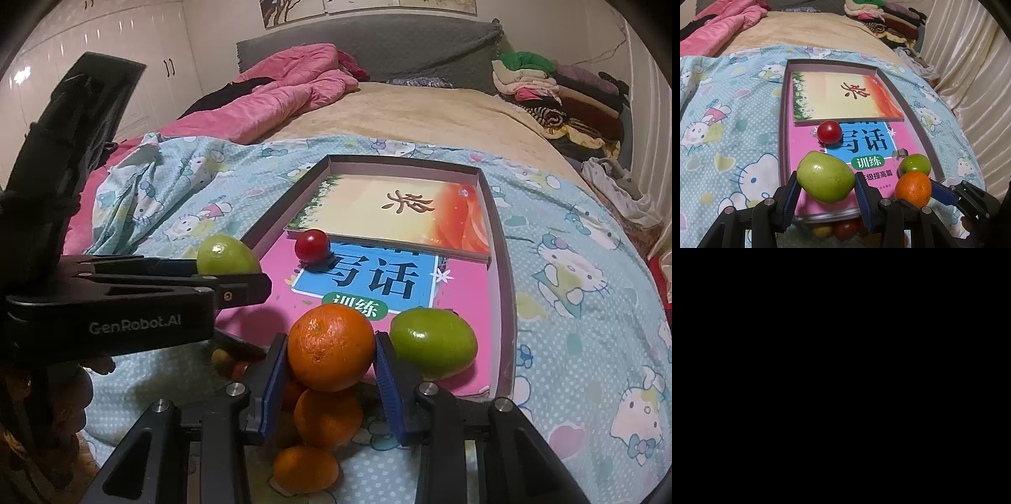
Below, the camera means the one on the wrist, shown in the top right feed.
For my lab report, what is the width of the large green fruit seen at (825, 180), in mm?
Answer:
approximately 44 mm
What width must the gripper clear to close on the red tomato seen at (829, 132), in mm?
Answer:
approximately 32 mm
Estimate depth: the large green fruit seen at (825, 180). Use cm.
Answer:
approximately 9.4 cm
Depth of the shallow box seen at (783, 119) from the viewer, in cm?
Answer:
approximately 18.0 cm
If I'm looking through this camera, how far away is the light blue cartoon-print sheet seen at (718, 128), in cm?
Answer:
approximately 16.7 cm
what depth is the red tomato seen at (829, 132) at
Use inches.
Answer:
approximately 6.9 in
